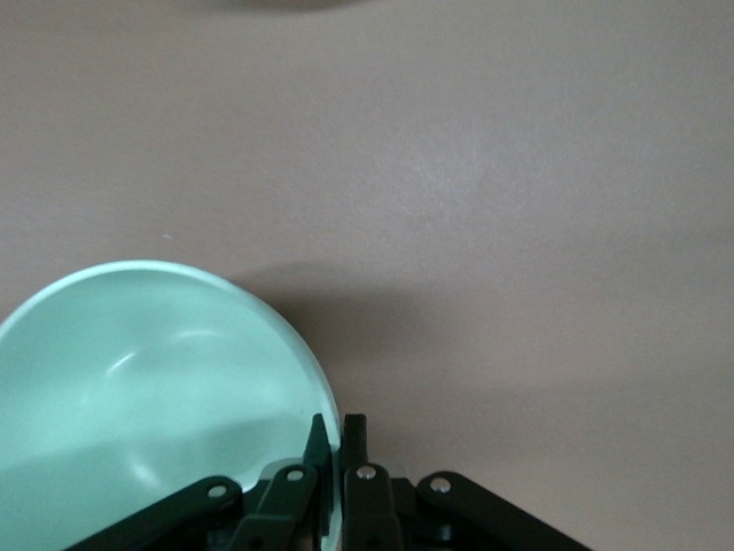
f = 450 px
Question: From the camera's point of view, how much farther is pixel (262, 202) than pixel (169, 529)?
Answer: 89 millimetres

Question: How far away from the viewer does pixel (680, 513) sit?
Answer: 192 millimetres

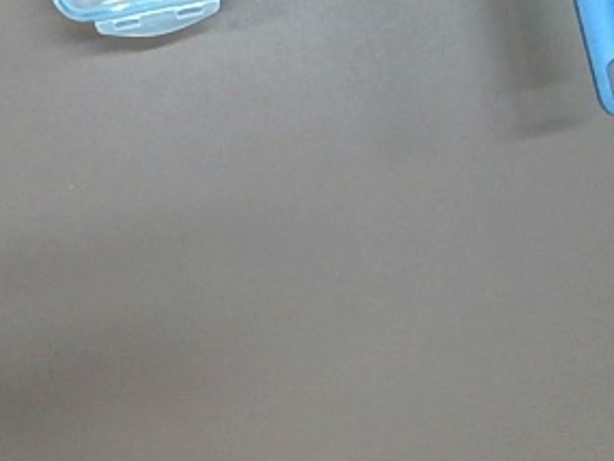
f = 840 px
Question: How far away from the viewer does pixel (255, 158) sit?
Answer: 624 millimetres

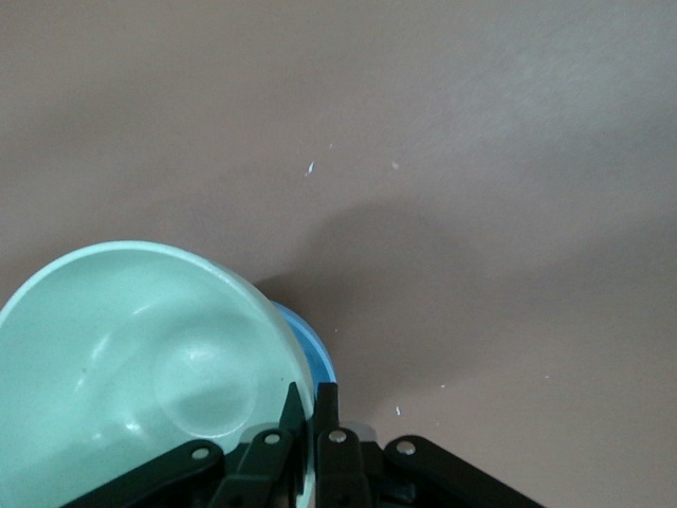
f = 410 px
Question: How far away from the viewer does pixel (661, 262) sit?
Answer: 264 millimetres

